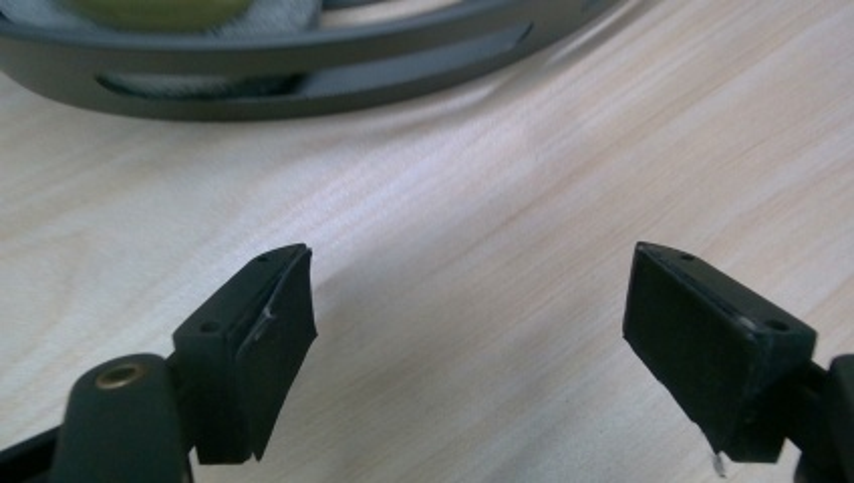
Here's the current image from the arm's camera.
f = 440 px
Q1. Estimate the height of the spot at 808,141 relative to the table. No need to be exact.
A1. 0.00 m

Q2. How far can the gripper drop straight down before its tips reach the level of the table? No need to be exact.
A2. 0.02 m

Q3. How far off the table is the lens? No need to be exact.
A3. 0.13 m

